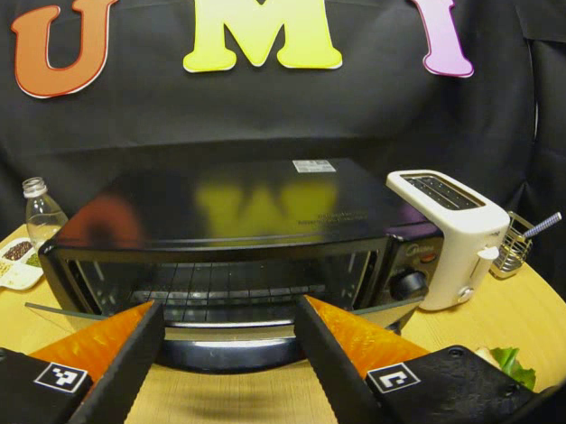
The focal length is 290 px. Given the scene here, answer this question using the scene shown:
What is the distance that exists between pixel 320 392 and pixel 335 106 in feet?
1.942

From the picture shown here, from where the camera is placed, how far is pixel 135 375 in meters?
0.090

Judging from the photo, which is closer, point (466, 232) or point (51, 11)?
point (466, 232)

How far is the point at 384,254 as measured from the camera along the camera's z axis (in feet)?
0.699

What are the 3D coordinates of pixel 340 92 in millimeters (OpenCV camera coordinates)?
(138, -296, 583)

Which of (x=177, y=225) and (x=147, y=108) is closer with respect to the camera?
(x=177, y=225)

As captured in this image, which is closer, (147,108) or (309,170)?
(309,170)

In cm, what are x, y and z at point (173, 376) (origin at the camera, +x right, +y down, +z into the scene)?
(-11.1, 21.5, 25.8)

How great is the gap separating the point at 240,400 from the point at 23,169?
0.744m

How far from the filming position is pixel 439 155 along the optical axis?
67.9 centimetres

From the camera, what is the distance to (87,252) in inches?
6.87

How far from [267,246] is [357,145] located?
51.1 centimetres

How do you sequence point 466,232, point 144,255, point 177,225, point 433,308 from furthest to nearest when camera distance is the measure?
point 433,308, point 466,232, point 177,225, point 144,255

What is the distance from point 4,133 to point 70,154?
0.756ft

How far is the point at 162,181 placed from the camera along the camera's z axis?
0.302 meters

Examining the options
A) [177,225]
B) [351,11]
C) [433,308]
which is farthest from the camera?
[351,11]

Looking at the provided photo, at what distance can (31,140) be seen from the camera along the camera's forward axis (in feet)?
1.556

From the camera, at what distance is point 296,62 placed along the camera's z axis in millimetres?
552

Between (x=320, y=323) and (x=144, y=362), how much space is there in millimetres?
84

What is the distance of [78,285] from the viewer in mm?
196

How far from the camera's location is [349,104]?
593mm

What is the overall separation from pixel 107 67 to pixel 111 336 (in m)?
0.634

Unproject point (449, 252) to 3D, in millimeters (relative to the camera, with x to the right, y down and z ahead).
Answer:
(200, 57, 300)
